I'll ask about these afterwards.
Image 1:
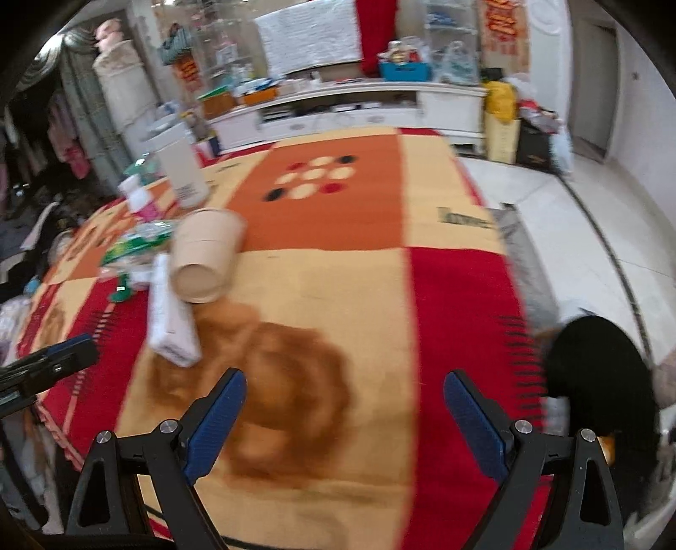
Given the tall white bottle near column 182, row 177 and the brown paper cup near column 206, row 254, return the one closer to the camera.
the brown paper cup

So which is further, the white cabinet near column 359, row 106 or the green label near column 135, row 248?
the white cabinet

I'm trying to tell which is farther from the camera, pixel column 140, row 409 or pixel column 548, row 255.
pixel column 548, row 255

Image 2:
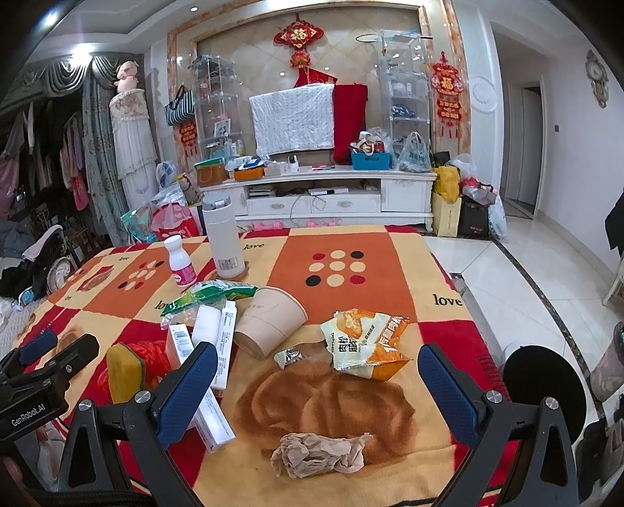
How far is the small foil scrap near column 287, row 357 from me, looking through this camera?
around 28.7 centimetres

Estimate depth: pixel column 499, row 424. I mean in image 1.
around 6.8 centimetres

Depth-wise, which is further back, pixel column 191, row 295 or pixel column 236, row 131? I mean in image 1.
pixel column 236, row 131

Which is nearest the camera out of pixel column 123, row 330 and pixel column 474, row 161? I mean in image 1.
pixel column 123, row 330

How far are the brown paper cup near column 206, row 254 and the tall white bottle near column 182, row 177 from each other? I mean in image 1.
around 25.6 centimetres

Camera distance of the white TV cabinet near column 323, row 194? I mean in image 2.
around 178.6 centimetres

